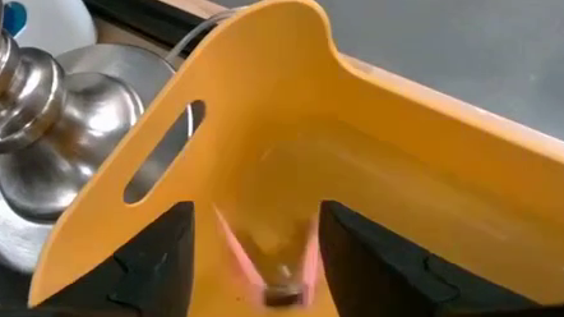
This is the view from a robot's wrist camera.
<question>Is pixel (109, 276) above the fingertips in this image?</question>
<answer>No.</answer>
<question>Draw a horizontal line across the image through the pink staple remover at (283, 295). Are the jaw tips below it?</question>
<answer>No.</answer>
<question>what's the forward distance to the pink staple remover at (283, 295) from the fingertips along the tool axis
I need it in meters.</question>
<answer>0.046 m.</answer>
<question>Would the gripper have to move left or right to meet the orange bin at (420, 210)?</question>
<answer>Right.</answer>
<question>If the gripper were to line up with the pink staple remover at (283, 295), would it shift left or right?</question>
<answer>Right.</answer>
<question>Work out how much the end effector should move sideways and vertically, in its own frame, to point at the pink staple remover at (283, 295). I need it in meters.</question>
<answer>Right: 0.015 m, down: 0.065 m.</answer>
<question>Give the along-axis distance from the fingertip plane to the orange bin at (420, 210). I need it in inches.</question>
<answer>2.3 in.</answer>
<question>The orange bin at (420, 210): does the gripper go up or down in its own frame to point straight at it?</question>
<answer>Down.</answer>
